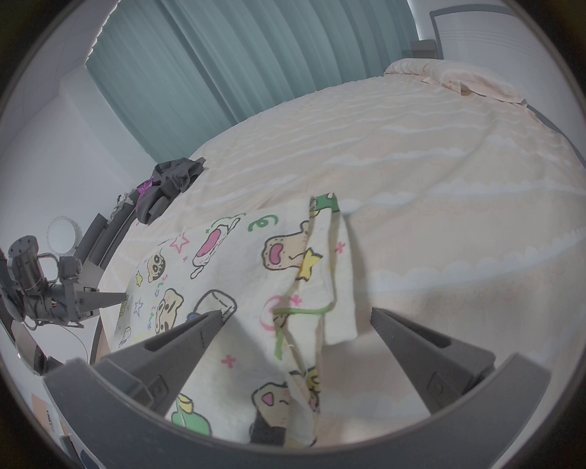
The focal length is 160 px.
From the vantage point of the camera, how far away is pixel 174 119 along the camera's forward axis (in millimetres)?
1293

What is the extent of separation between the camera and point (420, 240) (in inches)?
3.83

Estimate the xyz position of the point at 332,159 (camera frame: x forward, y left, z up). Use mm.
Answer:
(197, -53, 101)

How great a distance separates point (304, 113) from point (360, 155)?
0.389 meters

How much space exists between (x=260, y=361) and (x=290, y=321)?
0.029 m

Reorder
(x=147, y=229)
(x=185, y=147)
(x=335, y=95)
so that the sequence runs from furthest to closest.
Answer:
1. (x=185, y=147)
2. (x=335, y=95)
3. (x=147, y=229)

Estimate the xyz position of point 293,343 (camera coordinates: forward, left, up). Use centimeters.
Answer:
(7.4, 0.0, -5.8)

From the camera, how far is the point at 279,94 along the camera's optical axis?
1.066 metres

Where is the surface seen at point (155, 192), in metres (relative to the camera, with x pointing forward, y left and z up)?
(0.396, 0.435, 0.134)

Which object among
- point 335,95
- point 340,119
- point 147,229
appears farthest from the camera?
point 335,95

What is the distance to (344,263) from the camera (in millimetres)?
96

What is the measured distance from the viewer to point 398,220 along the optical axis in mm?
114

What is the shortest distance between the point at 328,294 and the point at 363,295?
3.0 centimetres

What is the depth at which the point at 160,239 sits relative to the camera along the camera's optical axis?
0.966 ft

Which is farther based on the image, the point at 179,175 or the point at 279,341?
the point at 179,175

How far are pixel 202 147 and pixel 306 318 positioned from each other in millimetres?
1478

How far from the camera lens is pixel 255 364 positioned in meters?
0.071

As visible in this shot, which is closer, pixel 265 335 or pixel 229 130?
pixel 265 335

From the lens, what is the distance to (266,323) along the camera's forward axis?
81 millimetres

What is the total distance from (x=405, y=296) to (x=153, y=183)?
0.779 meters

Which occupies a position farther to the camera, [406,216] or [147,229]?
[147,229]

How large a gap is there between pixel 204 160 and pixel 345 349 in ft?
2.497

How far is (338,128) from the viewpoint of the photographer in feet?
0.854
